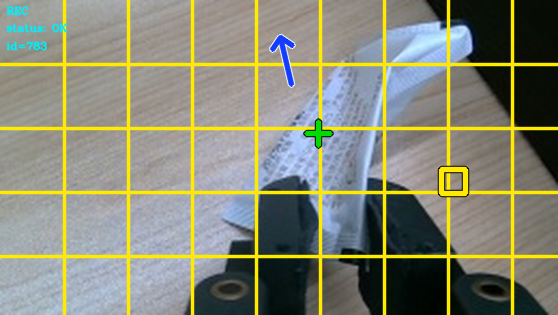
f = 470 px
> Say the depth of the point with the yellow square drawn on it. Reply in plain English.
That's 133 mm.
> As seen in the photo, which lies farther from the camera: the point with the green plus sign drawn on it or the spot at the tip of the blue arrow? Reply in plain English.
That's the spot at the tip of the blue arrow.
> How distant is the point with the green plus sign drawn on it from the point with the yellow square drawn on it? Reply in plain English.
Somewhere around 46 mm.
